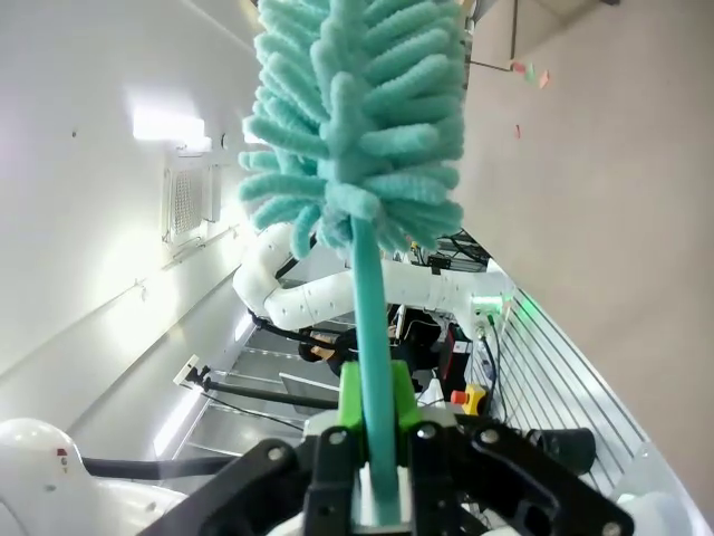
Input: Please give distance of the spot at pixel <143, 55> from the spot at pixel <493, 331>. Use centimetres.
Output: About 260.0 centimetres apart.
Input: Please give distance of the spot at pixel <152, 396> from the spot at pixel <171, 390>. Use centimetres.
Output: About 31.0 centimetres apart.
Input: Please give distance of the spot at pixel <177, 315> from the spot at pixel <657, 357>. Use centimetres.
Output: About 332.6 centimetres apart.
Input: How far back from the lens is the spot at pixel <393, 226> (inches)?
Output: Somewhere near 6.0 inches.
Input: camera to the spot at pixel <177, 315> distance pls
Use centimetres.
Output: It's 308.8 centimetres away.
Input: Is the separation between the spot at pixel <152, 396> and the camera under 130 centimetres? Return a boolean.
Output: False
